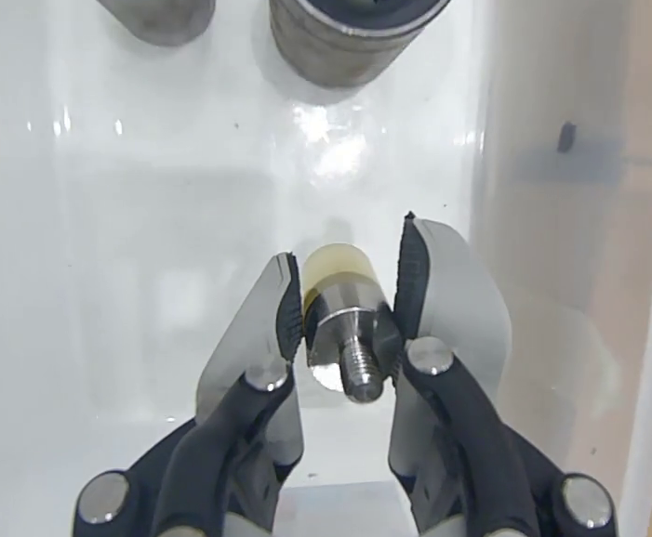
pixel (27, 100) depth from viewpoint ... 17.1 centimeters
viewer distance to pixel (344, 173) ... 18.6 centimeters
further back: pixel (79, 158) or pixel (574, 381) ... pixel (79, 158)
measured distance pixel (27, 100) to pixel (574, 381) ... 21.9 centimeters
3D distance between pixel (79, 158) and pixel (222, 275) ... 7.1 centimeters
